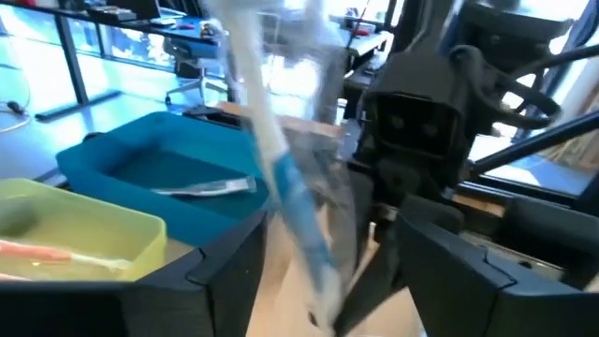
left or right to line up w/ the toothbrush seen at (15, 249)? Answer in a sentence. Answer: The answer is left.
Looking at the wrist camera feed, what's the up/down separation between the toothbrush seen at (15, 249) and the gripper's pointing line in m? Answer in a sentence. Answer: I'd say 0.097 m down.
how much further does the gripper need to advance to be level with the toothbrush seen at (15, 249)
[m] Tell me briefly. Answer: 0.124 m from the fingertips.
